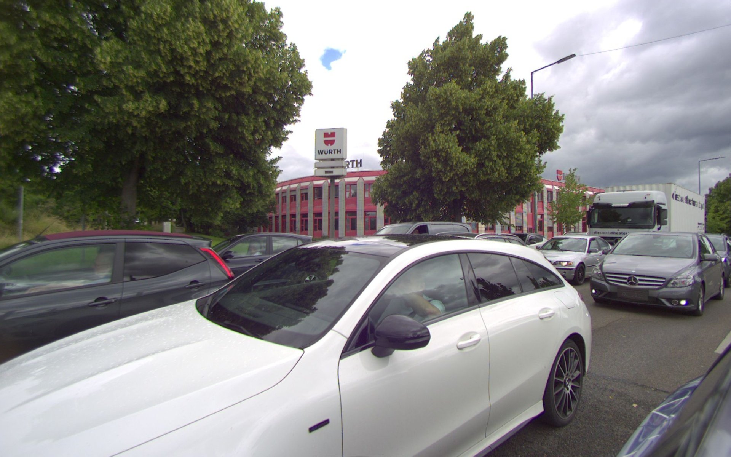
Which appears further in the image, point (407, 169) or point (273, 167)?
point (407, 169)

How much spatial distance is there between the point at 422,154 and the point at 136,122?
36.4 ft

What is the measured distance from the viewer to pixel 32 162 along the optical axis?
10532 mm

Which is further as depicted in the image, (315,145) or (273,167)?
(315,145)

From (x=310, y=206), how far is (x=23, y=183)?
1273 inches

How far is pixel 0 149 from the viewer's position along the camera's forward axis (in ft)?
31.7

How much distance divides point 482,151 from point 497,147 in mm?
653

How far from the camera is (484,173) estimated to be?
53.4 ft

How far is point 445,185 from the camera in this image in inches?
649

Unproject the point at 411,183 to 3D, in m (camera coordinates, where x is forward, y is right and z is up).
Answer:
(18.97, 2.54, 1.95)

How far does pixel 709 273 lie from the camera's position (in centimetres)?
703

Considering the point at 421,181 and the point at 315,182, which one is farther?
the point at 315,182

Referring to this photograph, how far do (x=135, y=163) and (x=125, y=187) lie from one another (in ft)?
2.52

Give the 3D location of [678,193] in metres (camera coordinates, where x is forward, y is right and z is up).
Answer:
(16.54, 13.91, 1.30)

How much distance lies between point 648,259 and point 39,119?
1336 cm

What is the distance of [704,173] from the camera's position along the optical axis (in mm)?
47352

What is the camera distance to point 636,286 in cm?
701

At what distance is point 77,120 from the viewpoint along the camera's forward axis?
9.68m

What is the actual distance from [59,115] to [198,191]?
374 cm

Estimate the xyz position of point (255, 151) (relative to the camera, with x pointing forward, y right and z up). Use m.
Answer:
(11.16, -3.10, 2.06)

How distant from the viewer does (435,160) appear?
1551 cm

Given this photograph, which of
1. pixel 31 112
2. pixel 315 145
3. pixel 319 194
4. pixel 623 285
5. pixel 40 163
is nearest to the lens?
pixel 623 285

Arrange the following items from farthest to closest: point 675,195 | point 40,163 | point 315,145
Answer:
point 315,145 → point 675,195 → point 40,163
